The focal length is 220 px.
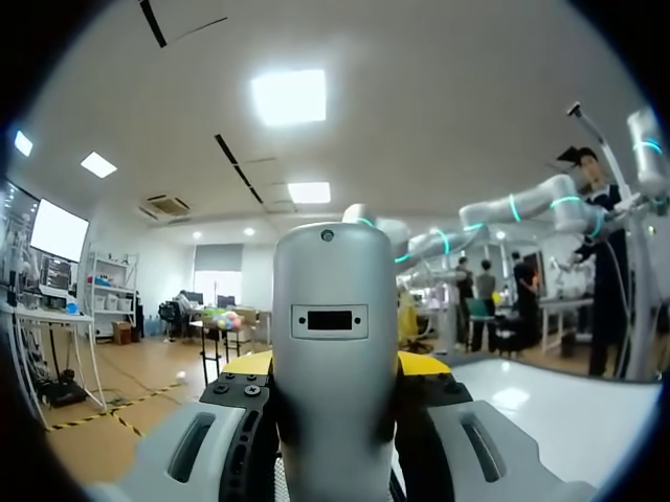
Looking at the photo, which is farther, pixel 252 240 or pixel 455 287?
pixel 252 240

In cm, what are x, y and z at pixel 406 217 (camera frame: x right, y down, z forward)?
(131.2, -83.4, 421.3)

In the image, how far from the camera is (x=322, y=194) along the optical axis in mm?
3326

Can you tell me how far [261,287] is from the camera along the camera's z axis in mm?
4926

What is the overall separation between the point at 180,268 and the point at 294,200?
11.929 feet

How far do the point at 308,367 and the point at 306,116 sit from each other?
213.3cm

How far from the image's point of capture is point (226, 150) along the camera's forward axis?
6.811ft

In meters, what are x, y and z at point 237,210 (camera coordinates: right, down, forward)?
(-1.914, -0.897, 3.731)

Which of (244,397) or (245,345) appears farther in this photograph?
(245,345)

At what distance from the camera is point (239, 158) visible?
89.83 inches

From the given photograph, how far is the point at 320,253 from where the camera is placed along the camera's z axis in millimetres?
74

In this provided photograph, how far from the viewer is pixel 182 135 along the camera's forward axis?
5.396 ft

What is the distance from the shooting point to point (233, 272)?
493.0cm

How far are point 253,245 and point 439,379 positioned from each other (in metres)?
5.53

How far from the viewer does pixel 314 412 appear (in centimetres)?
6.6

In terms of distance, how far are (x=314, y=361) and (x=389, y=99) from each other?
216.0 cm

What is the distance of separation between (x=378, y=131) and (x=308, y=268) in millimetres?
2400

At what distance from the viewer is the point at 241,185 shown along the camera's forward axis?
114.47 inches

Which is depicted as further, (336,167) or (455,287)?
(336,167)

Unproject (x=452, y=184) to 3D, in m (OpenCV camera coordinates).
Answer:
(1.724, -1.146, 2.965)

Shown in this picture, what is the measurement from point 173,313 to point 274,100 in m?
4.40

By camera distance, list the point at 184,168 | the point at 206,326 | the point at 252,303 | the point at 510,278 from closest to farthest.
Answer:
1. the point at 206,326
2. the point at 184,168
3. the point at 510,278
4. the point at 252,303

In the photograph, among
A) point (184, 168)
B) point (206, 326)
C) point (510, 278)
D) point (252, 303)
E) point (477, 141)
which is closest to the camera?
point (206, 326)
